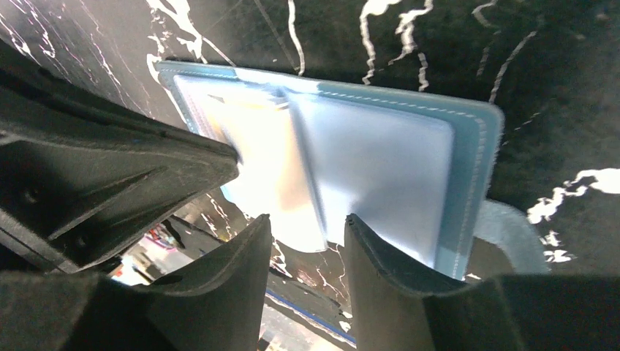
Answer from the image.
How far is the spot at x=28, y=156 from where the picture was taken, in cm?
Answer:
10.8 centimetres
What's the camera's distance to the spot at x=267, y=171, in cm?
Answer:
15.9 centimetres
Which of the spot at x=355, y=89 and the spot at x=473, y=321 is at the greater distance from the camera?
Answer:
the spot at x=355, y=89
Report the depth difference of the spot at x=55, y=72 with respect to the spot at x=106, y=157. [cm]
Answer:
14.3 centimetres
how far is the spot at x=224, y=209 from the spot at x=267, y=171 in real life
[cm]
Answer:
12.9 centimetres
